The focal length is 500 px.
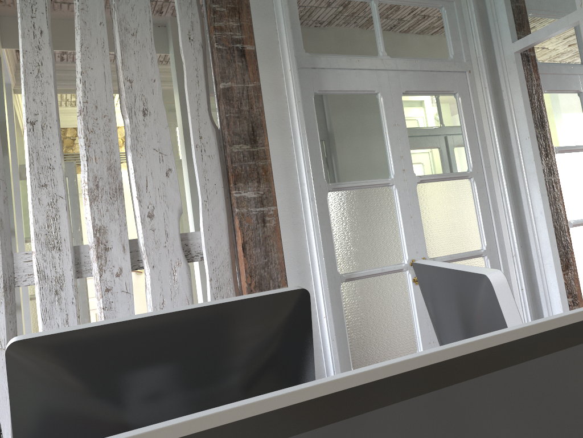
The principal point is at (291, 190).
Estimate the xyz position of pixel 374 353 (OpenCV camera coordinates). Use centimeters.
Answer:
(38, 73, 227)

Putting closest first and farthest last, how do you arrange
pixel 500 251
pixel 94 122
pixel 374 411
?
pixel 374 411, pixel 94 122, pixel 500 251

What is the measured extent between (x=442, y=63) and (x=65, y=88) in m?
3.00

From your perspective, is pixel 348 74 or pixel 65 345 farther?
pixel 348 74

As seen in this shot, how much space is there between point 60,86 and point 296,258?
293 centimetres

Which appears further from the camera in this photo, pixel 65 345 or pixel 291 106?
pixel 291 106

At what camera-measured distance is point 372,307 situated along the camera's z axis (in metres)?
2.30

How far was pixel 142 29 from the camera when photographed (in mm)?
2041

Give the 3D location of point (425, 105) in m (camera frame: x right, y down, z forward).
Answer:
(0.69, -0.44, 2.61)

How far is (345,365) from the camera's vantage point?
2.19m

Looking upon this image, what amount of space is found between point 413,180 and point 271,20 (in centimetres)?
102

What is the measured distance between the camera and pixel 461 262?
2.56 m

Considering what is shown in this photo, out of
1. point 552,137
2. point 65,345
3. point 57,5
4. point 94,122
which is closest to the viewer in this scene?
point 65,345

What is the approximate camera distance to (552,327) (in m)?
0.35

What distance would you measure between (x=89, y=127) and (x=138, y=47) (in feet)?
1.27

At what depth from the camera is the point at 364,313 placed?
2.28m

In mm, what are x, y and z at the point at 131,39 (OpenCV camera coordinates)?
(-641, -605, 2015)

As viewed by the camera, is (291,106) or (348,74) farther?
(348,74)

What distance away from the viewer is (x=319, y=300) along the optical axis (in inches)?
83.6

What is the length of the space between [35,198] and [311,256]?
108 cm

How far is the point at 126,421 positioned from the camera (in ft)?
2.48

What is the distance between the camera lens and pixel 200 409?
803 millimetres

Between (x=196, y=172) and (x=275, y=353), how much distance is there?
4.22 feet
